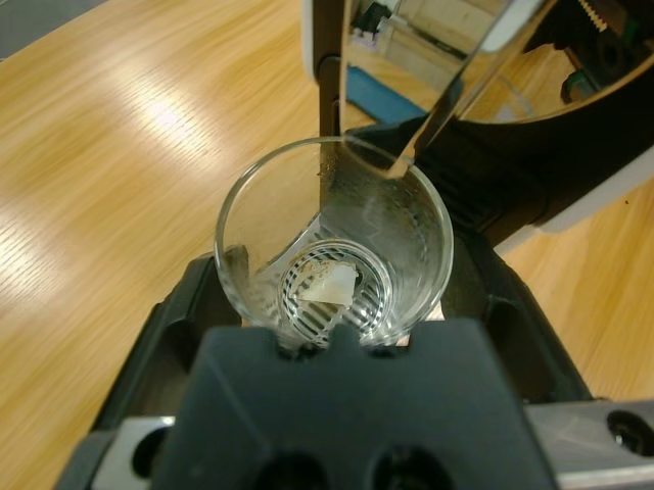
Operator: From where the camera stands, is the black drip tray at (501,194) or the spot at pixel (555,142) closer? Answer in a sentence.
Robot: The spot at pixel (555,142) is in front.
Operator: What distance separates the spot at pixel (85,139) from the black drip tray at (501,194)? Roughly is fine. Answer in a sentence.
Robot: It comes to 28 cm.
Operator: depth from camera for the spot at pixel (605,387)
Roughly is fine. Tell me briefly.
Robot: Looks like 19 cm.
Operator: From the camera's point of view, is the spot at pixel (85,139) or the spot at pixel (46,388) farther away? Answer in a sentence.
Robot: The spot at pixel (85,139) is further.
